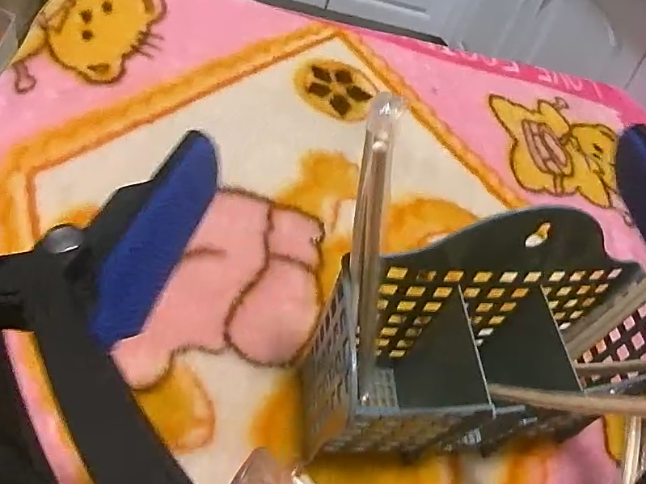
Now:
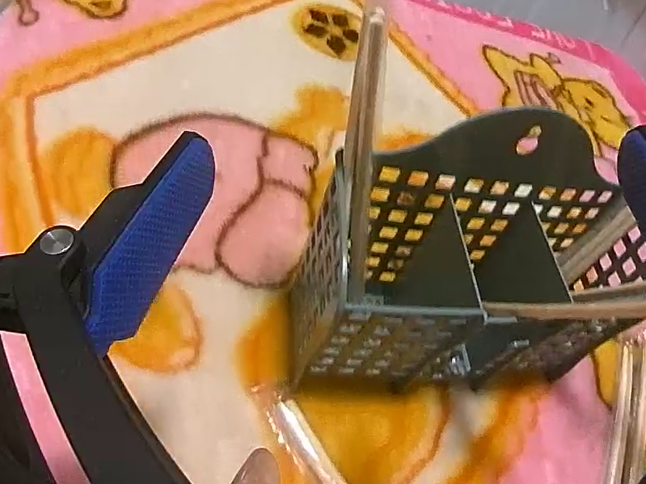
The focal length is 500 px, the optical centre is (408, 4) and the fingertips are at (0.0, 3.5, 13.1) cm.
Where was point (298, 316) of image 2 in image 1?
[310, 396]
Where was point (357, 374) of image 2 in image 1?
[369, 451]
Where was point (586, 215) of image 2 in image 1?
[595, 290]
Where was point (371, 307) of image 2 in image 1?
[384, 409]
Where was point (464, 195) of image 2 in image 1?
[472, 285]
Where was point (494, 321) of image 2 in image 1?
[503, 411]
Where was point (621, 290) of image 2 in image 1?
[628, 365]
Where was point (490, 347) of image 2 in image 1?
[499, 426]
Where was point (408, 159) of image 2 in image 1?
[416, 259]
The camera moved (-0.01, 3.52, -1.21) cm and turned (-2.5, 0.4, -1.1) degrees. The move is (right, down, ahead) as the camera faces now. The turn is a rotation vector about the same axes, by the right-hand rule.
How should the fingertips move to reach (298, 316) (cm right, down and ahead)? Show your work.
Same point in image 1: (310, 396)
Lens distortion: too large to triangulate
Depth by eye ≈ 22.2 cm
Right of the camera ≈ -5.8 cm
Down from the camera ≈ 16.5 cm
From the fingertips = (right, down, depth) − fingertips = (-5.8, 16.5, 22.2) − (0.0, 3.5, 13.1) = (-5.8, 13.0, 9.1) cm
Would the fingertips close on that exact spot? no
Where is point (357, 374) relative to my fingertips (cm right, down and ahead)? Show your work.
Same point in image 1: (369, 451)
Lens distortion: too large to triangulate
Depth by eye ≈ 20.3 cm
Right of the camera ≈ -2.6 cm
Down from the camera ≈ 19.0 cm
From the fingertips = (right, down, depth) − fingertips = (-2.6, 19.0, 20.3) − (0.0, 3.5, 13.1) = (-2.6, 15.5, 7.2) cm
Would the fingertips close on that exact spot? no
